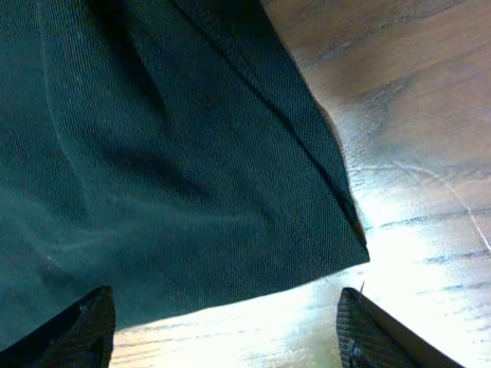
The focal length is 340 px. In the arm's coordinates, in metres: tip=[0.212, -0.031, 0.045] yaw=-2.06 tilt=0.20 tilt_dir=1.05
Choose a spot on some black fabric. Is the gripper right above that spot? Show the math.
Black fabric: pixel (115, 157)
Going straight down, the gripper lands at: (254, 214)
Error right in the picture: about -0.060 m
Error up in the picture: about 0.023 m
Picture right, in the arm's axes = (cos(yaw), sin(yaw)) = (cos(-2.06), sin(-2.06)) = (-0.470, -0.883)
Picture up, in the arm's axes = (-sin(yaw), cos(yaw)) = (0.883, -0.470)
Move = error right * picture right + error up * picture up = -0.060 * (-0.470, -0.883) + 0.023 * (0.883, -0.470) = (0.049, 0.042) m
New position = tip + move = (0.212, -0.031) + (0.049, 0.042) = (0.261, 0.011) m
Length of the move = sqrt(0.049^2 + 0.042^2) = 0.065 m
Lined up (within 0.02 m)? 0.065 >= 0.02, so no
